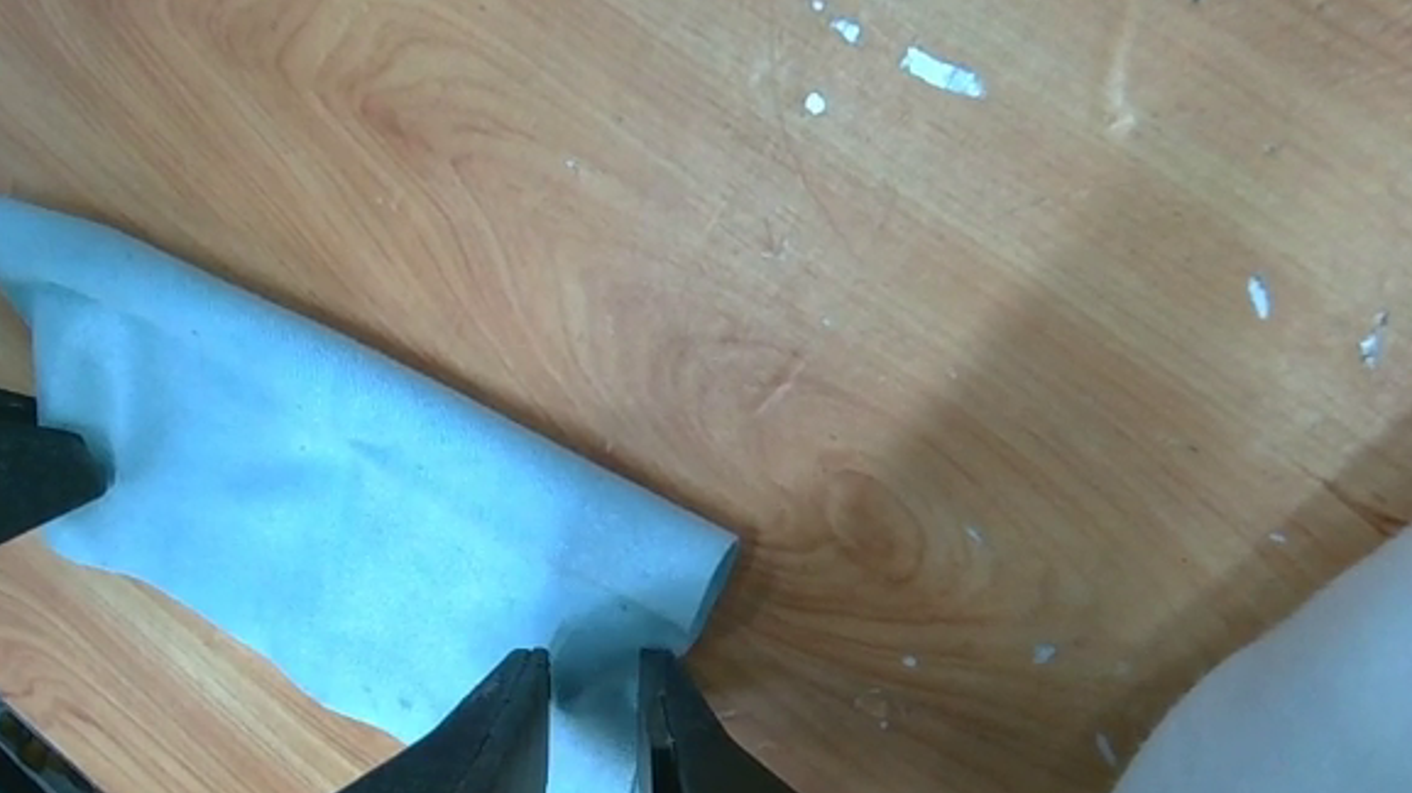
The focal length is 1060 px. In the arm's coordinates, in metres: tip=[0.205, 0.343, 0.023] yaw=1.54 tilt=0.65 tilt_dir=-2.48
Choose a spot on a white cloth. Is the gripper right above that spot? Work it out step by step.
White cloth: pixel (358, 520)
Where the gripper would land: (602, 667)
Error right in the picture ~ -0.043 m
Error up in the picture ~ 0.016 m
Picture right, in the arm's axes = (cos(yaw), sin(yaw)) = (cos(1.54), sin(1.54)) = (0.031, 1.000)
Picture up, in the arm's axes = (-sin(yaw), cos(yaw)) = (-1.000, 0.031)
Move = error right * picture right + error up * picture up = -0.043 * (0.031, 1.000) + 0.016 * (-1.000, 0.031) = (-0.017, -0.043) m
New position = tip + move = (0.205, 0.343) + (-0.017, -0.043) = (0.188, 0.300) m
Length of the move = sqrt((-0.017)**2 + (-0.043)**2) = 0.046 m
Lined up (within 0.02 m)? 0.046 >= 0.02, so no
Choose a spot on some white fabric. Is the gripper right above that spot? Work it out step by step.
White fabric: pixel (1388, 742)
Where the gripper would land: (602, 667)
Error right in the picture ~ 0.086 m
Error up in the picture ~ 0.026 m (as if seen from straight overhead; perspective puts the point's pixel below the landing spot)
Picture right, in the arm's axes = (cos(yaw), sin(yaw)) = (cos(1.54), sin(1.54)) = (0.031, 1.000)
Picture up, in the arm's axes = (-sin(yaw), cos(yaw)) = (-1.000, 0.031)
Move = error right * picture right + error up * picture up = 0.086 * (0.031, 1.000) + 0.026 * (-1.000, 0.031) = (-0.023, 0.087) m
New position = tip + move = (0.205, 0.343) + (-0.023, 0.087) = (0.182, 0.430) m
Length of the move = sqrt((-0.023)**2 + 0.087**2) = 0.090 m
Lined up (within 0.02 m)? 0.090 >= 0.02, so no
